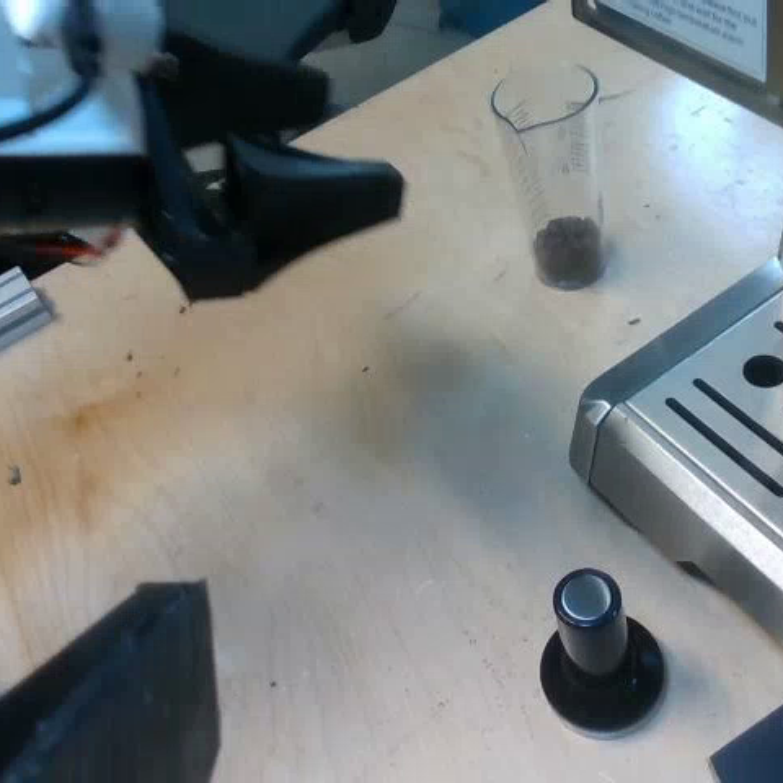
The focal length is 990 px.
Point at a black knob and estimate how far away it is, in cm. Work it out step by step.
Pixel: (601, 661)
Edges: (545, 690), (639, 625)
Apparent size = sqrt((639 - 545)**2 + (690 - 625)**2) = 114 px
Real size ~ 4.6 cm
Depth = focal length * real size / apparent size = 990 * 4.6 / 114 = 39.9 cm
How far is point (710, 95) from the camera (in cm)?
64.2
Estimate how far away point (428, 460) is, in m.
0.494
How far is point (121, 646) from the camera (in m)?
0.088
